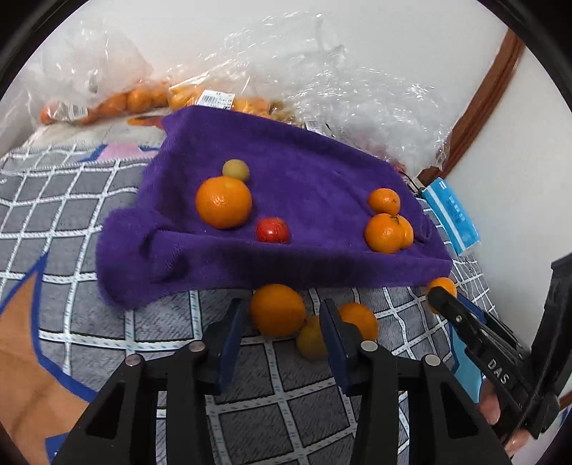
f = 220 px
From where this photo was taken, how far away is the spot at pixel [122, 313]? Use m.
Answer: Around 0.097 metres.
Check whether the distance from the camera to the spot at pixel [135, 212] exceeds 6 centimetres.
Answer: yes
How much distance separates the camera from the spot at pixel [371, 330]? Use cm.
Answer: Approximately 12.9 centimetres.
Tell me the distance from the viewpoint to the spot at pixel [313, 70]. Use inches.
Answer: Estimated at 10.7 inches.
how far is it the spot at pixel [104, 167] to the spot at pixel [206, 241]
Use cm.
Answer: approx 15.5 centimetres
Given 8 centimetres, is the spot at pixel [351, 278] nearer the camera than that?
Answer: no
